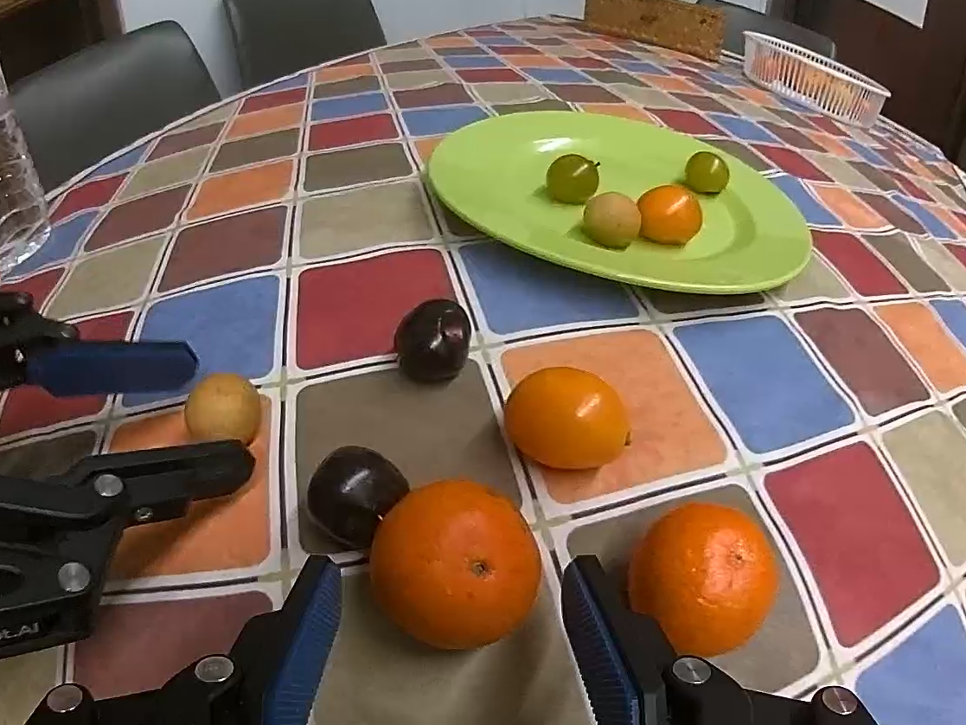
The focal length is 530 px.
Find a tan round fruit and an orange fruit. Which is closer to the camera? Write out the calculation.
Tan round fruit: pixel (225, 402), depth ≈ 15.8 cm
Orange fruit: pixel (455, 559), depth ≈ 11.2 cm
Compare the depths: 11.2 < 15.8
Closer to the camera: orange fruit
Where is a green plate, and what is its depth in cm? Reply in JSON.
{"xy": [489, 168], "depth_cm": 28.4}
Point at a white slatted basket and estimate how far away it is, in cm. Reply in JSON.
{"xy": [791, 71], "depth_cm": 55.1}
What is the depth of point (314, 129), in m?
0.372
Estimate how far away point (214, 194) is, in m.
0.303
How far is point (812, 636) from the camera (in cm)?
12.5
